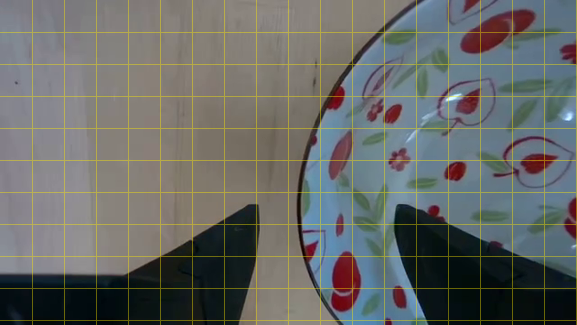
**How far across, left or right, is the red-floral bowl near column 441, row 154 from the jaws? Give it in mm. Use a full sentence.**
Measured sideways from the fingers, the position of the red-floral bowl near column 441, row 154 is 55 mm to the right.

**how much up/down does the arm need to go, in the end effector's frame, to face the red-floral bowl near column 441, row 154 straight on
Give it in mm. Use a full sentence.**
Aligning the fingers with the red-floral bowl near column 441, row 154, as seen in the wrist camera, takes a vertical move of 17 mm up.

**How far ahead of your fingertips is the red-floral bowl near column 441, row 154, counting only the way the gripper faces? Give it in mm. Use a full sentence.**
To be level with the red-floral bowl near column 441, row 154, the gripper must still advance 23 mm.

